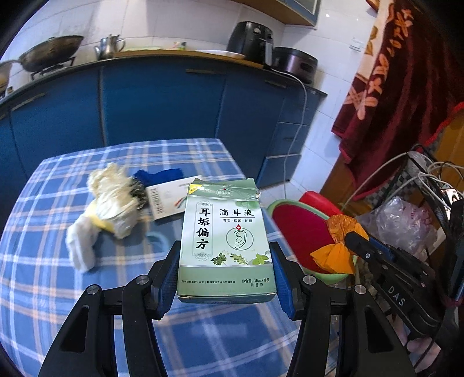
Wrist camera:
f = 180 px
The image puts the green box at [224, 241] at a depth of 11 cm.
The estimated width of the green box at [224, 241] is 6 cm.
